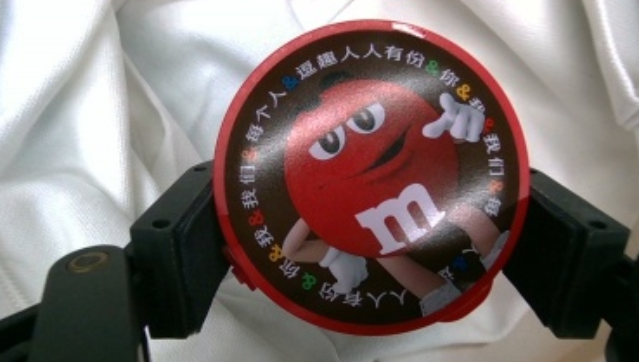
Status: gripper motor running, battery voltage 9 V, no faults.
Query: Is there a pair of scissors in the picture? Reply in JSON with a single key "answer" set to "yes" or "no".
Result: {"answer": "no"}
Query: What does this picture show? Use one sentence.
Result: A black gripper is around a round red container with a cartoon candy character on its lid, with white cloth behind it.
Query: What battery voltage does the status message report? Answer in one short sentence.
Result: The battery voltage is 9 V.
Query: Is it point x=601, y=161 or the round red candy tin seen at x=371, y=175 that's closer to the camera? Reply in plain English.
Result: The round red candy tin seen at x=371, y=175.
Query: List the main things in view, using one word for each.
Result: Container, cloth, gripper
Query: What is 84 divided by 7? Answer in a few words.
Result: It is 12.
